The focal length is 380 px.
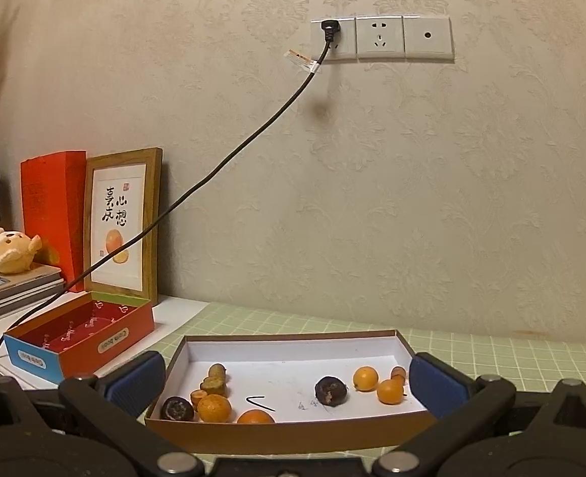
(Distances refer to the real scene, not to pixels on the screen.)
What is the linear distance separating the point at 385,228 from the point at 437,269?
0.12 m

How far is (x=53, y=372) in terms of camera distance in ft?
1.45

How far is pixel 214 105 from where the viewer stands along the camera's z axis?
74.1cm

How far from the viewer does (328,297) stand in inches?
28.53

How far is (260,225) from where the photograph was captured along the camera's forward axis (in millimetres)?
751

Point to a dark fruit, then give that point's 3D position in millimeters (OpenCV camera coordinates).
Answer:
(177,409), at (-133, 195, 387)

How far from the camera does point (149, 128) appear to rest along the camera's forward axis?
80.8 centimetres

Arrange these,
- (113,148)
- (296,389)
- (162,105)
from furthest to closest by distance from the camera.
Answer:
(113,148) → (162,105) → (296,389)

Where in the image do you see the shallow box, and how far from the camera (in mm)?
(288, 433), 340 mm

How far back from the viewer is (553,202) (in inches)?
21.37

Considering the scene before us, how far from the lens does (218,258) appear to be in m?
0.80

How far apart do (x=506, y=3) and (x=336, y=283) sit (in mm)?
637

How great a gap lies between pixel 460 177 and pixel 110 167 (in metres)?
0.76

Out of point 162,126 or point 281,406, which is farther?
point 162,126

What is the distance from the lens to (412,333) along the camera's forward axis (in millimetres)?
628

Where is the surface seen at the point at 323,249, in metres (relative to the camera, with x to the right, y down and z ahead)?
(0.058, 0.020, 0.711)

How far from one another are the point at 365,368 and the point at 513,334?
13.57 inches

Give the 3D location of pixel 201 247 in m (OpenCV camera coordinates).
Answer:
(-0.200, 0.019, 0.810)

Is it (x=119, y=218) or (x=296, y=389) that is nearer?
(x=296, y=389)
